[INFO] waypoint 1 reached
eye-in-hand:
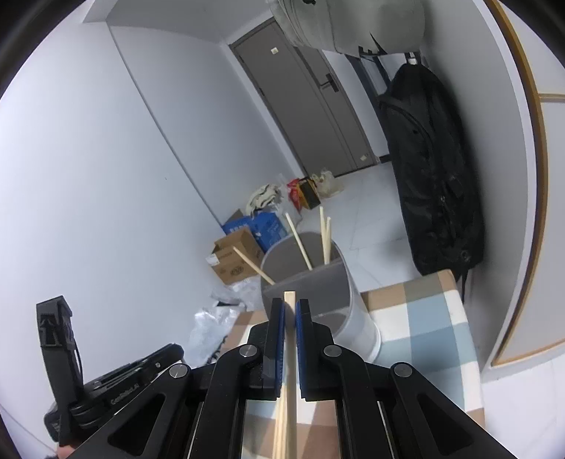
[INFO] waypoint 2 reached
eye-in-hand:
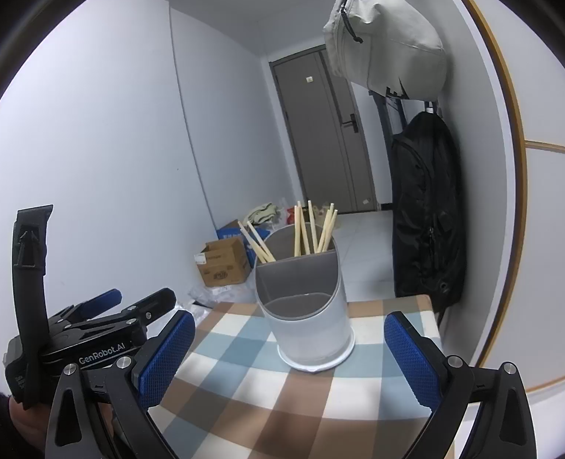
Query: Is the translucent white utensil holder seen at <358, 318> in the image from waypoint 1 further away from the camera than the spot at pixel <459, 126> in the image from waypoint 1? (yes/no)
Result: no
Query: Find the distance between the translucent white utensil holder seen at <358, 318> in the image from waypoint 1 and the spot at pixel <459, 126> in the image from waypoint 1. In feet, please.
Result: 1.1 feet
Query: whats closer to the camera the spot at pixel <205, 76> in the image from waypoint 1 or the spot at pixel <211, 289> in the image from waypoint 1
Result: the spot at pixel <211, 289> in the image from waypoint 1
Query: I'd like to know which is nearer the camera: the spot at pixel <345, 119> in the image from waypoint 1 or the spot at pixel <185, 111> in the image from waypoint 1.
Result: the spot at pixel <185, 111> in the image from waypoint 1
